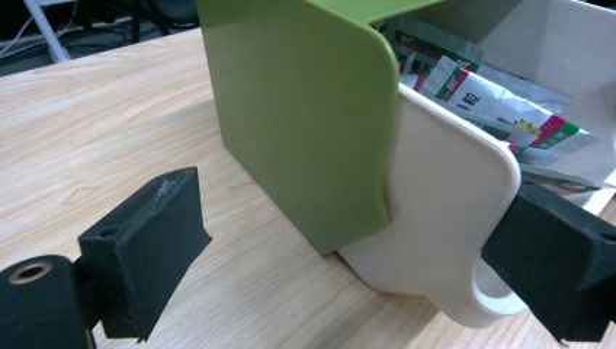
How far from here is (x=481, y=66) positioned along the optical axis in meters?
0.177

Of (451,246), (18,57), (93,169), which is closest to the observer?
(451,246)

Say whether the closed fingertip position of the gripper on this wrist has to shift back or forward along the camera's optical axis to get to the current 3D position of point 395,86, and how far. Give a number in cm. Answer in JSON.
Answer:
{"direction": "back", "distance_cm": 2.8}

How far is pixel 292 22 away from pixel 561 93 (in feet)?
0.482

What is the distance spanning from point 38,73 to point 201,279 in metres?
0.279

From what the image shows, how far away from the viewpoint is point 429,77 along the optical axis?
159mm

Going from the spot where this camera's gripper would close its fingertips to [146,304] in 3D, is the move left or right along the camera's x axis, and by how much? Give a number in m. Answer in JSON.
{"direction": "left", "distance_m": 0.045}

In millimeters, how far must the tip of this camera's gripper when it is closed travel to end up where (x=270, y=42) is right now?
66

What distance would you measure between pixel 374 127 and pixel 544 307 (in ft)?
0.202

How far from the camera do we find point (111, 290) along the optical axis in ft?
0.209

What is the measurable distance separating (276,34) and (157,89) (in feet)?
0.685

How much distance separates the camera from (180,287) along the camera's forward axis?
164mm

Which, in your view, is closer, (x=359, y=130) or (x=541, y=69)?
(x=359, y=130)

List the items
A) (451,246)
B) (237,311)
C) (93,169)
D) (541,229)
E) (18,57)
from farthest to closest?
(18,57), (93,169), (237,311), (451,246), (541,229)

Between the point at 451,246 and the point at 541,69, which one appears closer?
the point at 451,246

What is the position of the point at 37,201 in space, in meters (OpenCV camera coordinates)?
(-0.170, 0.017, 0.197)

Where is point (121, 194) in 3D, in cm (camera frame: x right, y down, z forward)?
(-12.1, 1.3, 20.4)

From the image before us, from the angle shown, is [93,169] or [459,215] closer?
[459,215]

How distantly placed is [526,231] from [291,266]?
0.127 metres

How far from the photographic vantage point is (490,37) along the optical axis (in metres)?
0.180

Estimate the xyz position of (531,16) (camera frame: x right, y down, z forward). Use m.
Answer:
(0.115, -0.082, 0.162)

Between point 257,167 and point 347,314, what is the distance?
100mm

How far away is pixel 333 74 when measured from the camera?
4.12 inches

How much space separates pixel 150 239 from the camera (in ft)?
0.228

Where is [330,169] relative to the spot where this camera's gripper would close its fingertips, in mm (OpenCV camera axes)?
(0, -10, 18)

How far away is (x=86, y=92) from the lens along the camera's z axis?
278mm

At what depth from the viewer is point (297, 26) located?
109 millimetres
